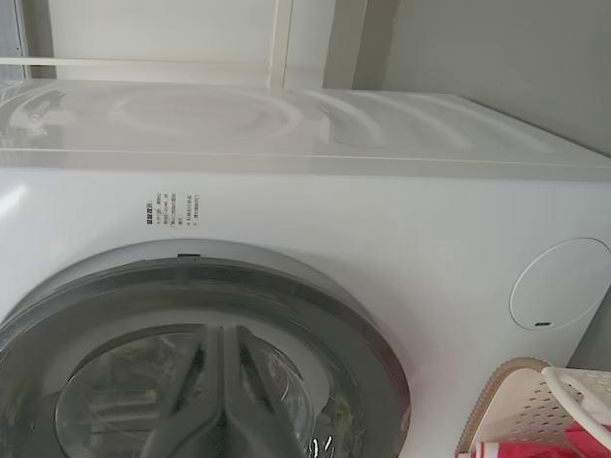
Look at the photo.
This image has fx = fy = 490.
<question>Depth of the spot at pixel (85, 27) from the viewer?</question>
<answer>Approx. 971 millimeters.</answer>
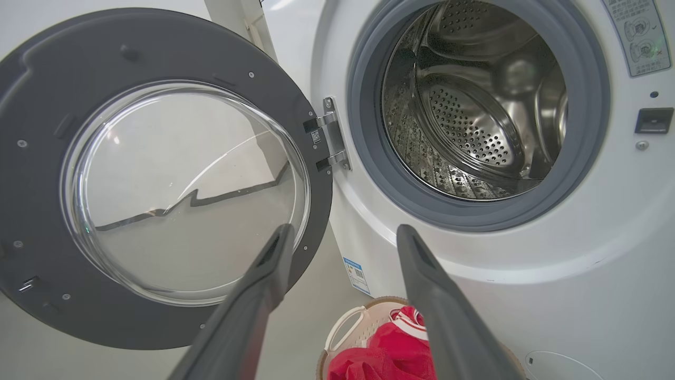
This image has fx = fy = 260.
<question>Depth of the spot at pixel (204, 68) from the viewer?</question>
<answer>Approx. 328 millimeters.</answer>
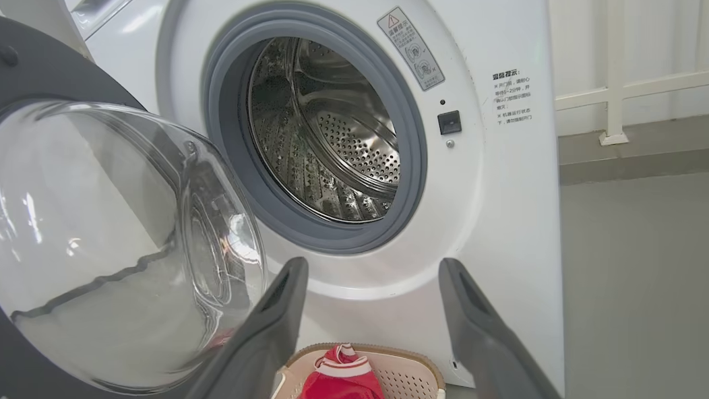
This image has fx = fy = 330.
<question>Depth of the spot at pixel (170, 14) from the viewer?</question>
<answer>Approx. 374 millimeters.</answer>
